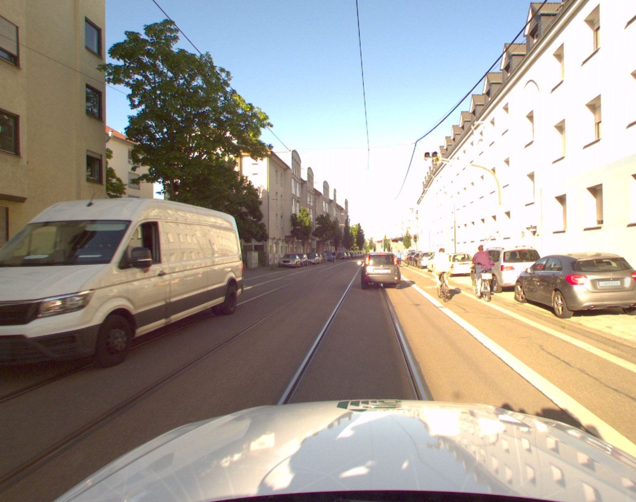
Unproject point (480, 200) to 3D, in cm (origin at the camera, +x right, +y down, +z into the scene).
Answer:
(1177, -359, 2745)

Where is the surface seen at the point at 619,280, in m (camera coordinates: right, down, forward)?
(6.47, 0.63, 7.80)

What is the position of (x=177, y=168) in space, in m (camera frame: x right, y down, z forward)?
(-6.31, -3.71, 19.03)

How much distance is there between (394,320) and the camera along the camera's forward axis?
874 centimetres

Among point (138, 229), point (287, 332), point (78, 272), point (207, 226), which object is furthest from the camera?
point (207, 226)

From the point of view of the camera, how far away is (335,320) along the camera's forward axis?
347 inches

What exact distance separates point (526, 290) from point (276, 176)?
42.7 m

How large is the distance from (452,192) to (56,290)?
37270mm

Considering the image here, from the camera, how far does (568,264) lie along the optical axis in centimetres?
835

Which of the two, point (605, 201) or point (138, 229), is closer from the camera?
point (138, 229)

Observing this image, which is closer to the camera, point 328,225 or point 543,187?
point 543,187

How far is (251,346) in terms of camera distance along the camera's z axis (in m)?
6.66

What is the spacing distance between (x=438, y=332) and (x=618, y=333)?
10.6ft

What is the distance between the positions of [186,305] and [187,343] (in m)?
1.04

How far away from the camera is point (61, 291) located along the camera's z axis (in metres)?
5.61

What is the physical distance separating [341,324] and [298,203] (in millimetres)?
52009

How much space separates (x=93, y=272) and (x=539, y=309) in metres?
9.62

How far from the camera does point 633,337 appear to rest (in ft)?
20.2

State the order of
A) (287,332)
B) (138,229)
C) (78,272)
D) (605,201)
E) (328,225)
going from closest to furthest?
(78,272), (138,229), (287,332), (605,201), (328,225)

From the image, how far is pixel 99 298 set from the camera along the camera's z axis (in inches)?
229

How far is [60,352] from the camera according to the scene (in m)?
5.57

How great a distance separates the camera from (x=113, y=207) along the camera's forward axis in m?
7.40

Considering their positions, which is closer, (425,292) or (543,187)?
(425,292)
